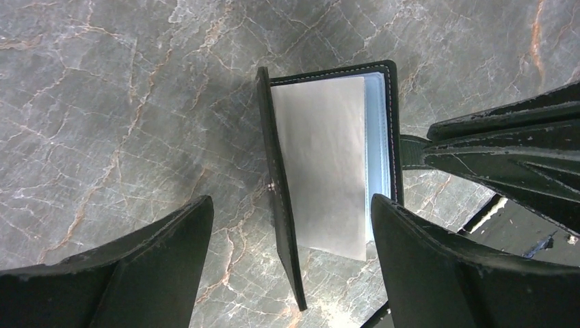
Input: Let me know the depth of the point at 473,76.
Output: 8.4 in.
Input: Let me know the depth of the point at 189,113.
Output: 7.0 in.
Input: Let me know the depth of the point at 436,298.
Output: 3.2 in.
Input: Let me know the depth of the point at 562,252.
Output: 10.1 in.
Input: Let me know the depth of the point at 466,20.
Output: 8.0 in.
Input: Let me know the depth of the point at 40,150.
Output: 6.5 in.
